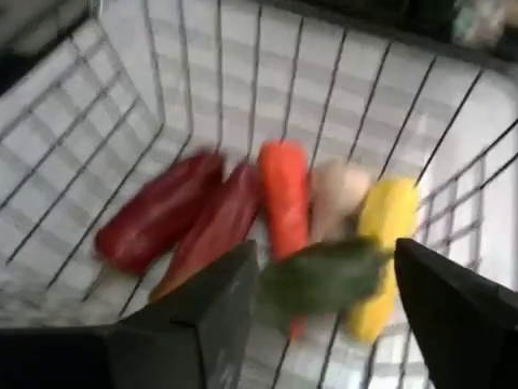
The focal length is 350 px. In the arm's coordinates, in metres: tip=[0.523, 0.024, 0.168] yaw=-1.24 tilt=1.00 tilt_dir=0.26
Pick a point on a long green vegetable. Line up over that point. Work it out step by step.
Long green vegetable: at (316, 278)
Going straight down, the gripper lands at: (278, 364)
Error right in the image ≈ 0.013 m
Error up in the image ≈ 0.024 m
Image right, in the arm's axes = (cos(yaw), sin(yaw)) = (cos(-1.24), sin(-1.24)) = (0.325, -0.946)
Image up, in the arm's axes = (-sin(yaw), cos(yaw)) = (0.946, 0.325)
Move = error right × image right + error up × image up = 0.013 × (0.325, -0.946) + 0.024 × (0.946, 0.325) = (0.027, -0.004) m
Target = tip + move = (0.523, 0.024) + (0.027, -0.004) = (0.550, 0.020) m
Distance to move = √(0.027² + (-0.004)²) = 0.027 m
Lined up already (within 0.02 m)? 0.027 ≥ 0.02, so no
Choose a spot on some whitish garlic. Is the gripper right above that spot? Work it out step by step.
Whitish garlic: at (336, 189)
Going straight down, the gripper lands at: (278, 364)
Error right in the image ≈ 0.036 m
Error up in the image ≈ 0.109 m
Image right, in the arm's axes = (cos(yaw), sin(yaw)) = (cos(-1.24), sin(-1.24)) = (0.325, -0.946)
Image up, in the arm's axes = (-sin(yaw), cos(yaw)) = (0.946, 0.325)
Move = error right × image right + error up × image up = 0.036 × (0.325, -0.946) + 0.109 × (0.946, 0.325) = (0.115, 0.001) m
Target = tip + move = (0.523, 0.024) + (0.115, 0.001) = (0.638, 0.025) m
Distance to move = √(0.115² + 0.001²) = 0.115 m
Lined up (within 0.02 m)? 0.115 ≥ 0.02, so no
